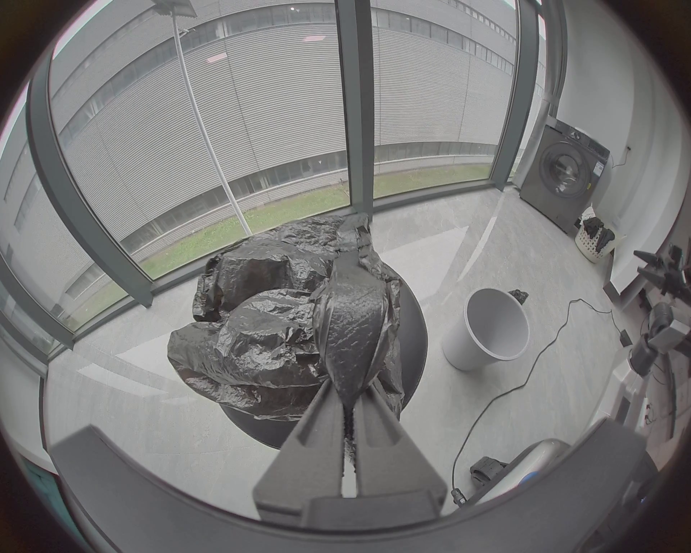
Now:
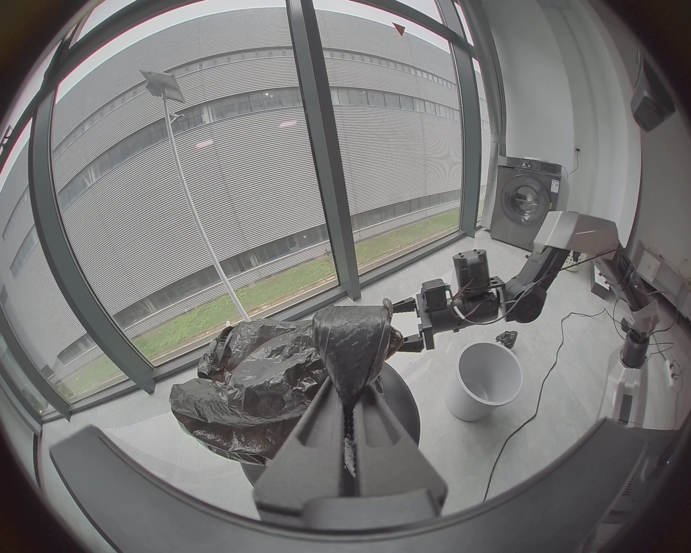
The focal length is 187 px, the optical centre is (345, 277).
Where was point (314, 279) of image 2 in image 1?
[324, 207]
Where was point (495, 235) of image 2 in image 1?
[524, 197]
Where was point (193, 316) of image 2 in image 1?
[199, 239]
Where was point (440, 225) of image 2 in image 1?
[467, 174]
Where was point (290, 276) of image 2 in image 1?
[302, 203]
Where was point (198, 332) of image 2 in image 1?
[204, 252]
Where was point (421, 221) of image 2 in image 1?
[450, 167]
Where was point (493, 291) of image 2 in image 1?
moved
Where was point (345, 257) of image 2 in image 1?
[362, 189]
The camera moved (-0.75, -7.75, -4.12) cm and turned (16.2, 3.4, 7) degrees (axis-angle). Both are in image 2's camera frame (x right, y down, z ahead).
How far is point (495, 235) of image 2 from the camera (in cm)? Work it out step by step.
Match in image 1: (524, 197)
Lens distortion: too large to triangulate
Estimated depth: about 146.5 cm
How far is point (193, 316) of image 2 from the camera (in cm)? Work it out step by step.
Match in image 1: (199, 239)
Lens distortion: too large to triangulate
Estimated depth: about 80.0 cm
